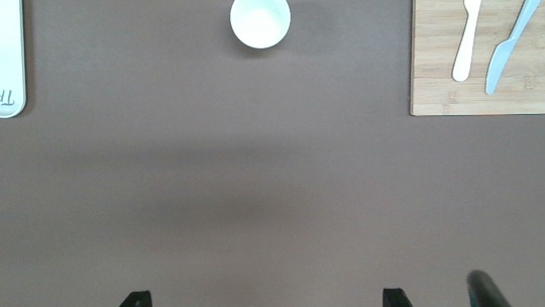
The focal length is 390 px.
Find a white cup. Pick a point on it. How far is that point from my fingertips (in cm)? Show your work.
Where the fingertips would meet: pixel (267, 295), depth: about 16.4 cm
White cup: pixel (260, 12), depth: about 53.5 cm
Ahead = object depth - fingertip depth = 53.5 - 16.4 = 37.1 cm
Right of the fingertips: about -3.3 cm
Down from the fingertips: about -25.2 cm
Distance = sqrt(ahead^2 + right^2 + down^2) = sqrt(37.1^2 + (-3.3)^2 + (-25.2)^2) = 45.0 cm
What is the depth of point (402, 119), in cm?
58.9
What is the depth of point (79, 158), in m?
0.617
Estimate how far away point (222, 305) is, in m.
0.652
